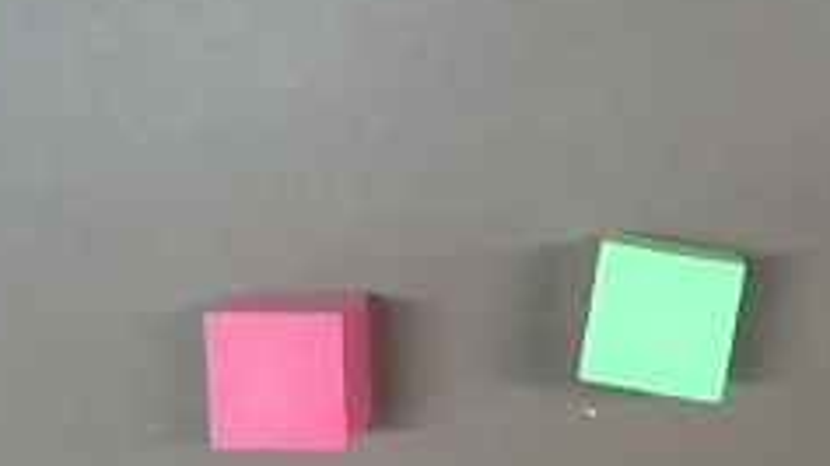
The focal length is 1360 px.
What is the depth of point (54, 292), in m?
0.634
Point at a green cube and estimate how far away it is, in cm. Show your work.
Pixel: (663, 299)
Opposite edges: (650, 390), (675, 245)
Size in the image = sqrt((675 - 650)^2 + (390 - 245)^2) = 147 px
True size: about 6.1 cm
Distance from the camera = focal length * true size / size in the image = 1360 * 6.1 / 147 = 56.4 cm
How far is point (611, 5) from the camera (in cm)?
60.8
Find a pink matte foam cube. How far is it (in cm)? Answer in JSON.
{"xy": [292, 352], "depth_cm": 57.1}
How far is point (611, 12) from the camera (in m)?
0.608
